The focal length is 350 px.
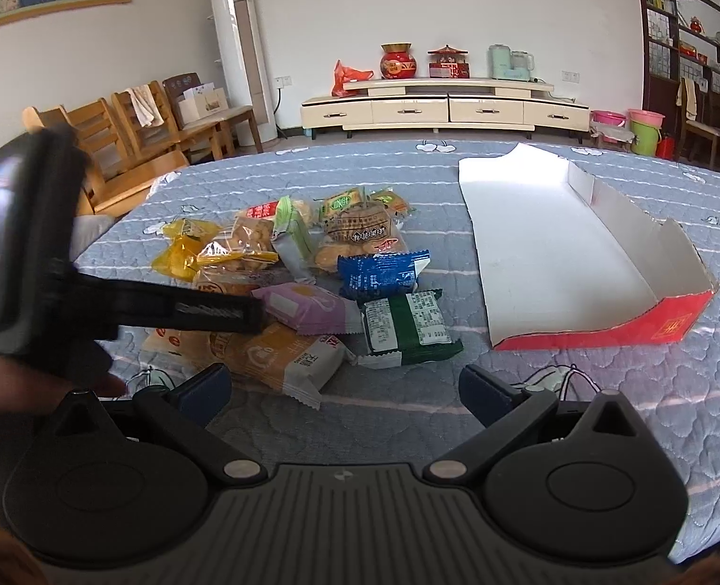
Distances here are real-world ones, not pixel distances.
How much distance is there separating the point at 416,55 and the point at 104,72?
2.243 meters

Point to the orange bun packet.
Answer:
[282,357]

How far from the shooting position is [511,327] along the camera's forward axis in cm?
20.9

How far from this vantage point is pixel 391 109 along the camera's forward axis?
2304 millimetres

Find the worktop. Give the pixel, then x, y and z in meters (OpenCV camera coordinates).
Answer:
[619, 370], at (0.155, 0.047, 0.168)

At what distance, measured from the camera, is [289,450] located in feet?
0.538

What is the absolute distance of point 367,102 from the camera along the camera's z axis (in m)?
2.314

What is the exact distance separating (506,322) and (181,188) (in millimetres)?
547

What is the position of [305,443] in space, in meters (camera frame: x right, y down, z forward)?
(-0.027, 0.075, 0.167)

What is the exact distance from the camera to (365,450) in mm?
161

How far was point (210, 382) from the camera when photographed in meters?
0.104

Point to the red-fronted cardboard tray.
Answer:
[603,328]

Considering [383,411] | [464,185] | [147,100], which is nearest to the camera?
[383,411]

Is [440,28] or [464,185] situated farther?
[440,28]

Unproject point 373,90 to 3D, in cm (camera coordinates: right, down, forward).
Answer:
(10.1, -147.3, 232.1)

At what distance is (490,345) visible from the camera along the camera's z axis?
20.3 centimetres

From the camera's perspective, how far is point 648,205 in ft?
1.055

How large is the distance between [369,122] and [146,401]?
265.0 cm

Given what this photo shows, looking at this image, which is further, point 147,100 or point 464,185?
point 147,100

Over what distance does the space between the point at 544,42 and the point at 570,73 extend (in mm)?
305
